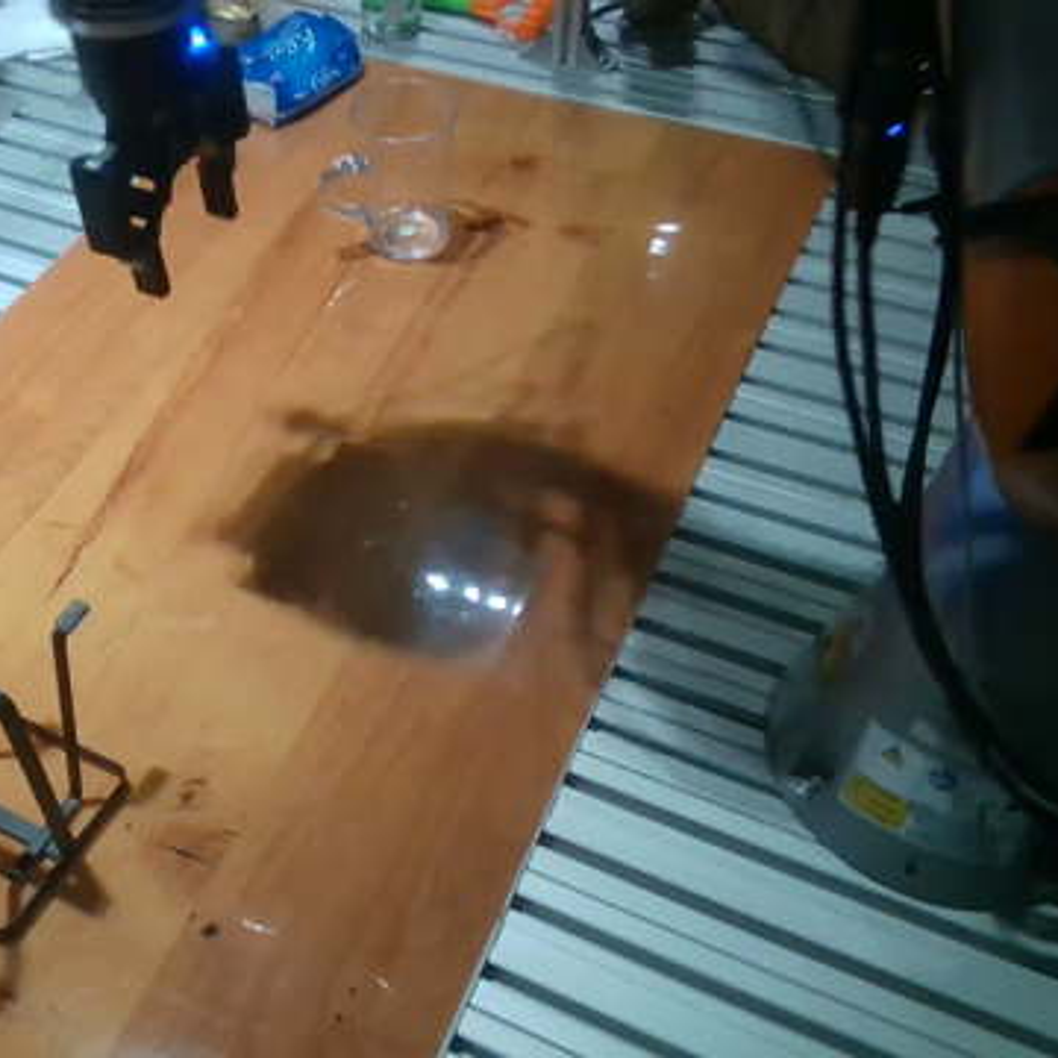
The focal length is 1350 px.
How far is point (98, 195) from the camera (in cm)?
73.8
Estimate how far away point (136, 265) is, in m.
0.793
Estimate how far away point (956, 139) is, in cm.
50.7
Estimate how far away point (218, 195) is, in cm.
84.9
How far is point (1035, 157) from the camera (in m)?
0.479
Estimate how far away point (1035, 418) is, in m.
0.505
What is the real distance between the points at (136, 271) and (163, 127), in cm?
8.6
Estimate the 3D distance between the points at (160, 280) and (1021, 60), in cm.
48.3
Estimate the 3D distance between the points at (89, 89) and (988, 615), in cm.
53.9
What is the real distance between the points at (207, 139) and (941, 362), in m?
0.439
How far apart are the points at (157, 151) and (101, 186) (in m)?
0.047
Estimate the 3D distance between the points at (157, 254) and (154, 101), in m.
0.095
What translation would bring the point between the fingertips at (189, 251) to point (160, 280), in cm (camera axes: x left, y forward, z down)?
1.3, -3.7, 2.5
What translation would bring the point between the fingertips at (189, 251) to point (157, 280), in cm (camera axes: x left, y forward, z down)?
1.5, -3.6, 2.5
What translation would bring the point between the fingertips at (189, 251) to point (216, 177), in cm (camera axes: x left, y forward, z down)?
-1.7, -0.2, -4.5
